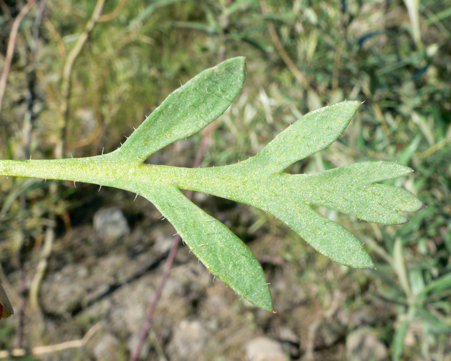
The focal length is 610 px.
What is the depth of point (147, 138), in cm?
7.9
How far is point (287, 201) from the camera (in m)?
0.077
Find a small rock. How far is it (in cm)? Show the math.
Pixel: (110, 224)
Endpoints: (96, 211), (123, 235)
Span in the image = √((123 − 96)² + (235 − 211)²) = 36 px
Actual span ≈ 1.8 cm
Depth = focal length × actual span ÷ span in the image = 610 × 1.8 ÷ 36 = 30.5 cm
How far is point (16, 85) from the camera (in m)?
0.213
